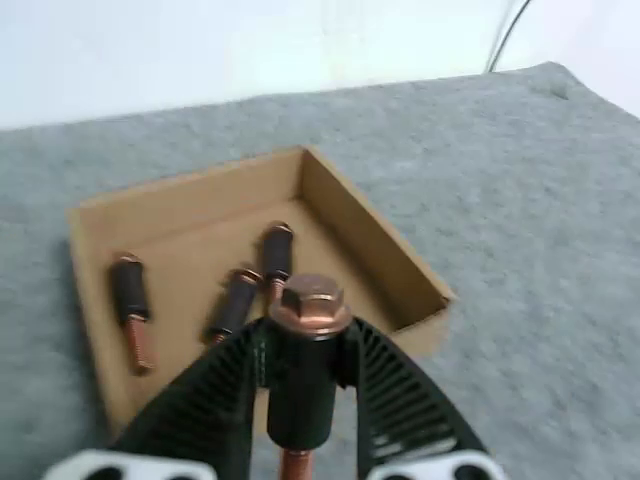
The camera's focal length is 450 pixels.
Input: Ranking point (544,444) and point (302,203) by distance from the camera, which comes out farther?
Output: Point (302,203).
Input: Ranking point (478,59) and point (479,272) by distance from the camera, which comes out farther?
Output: Point (478,59).
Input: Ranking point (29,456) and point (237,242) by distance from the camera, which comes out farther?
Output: Point (237,242).
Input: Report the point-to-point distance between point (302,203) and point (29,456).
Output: ~21.3 centimetres.
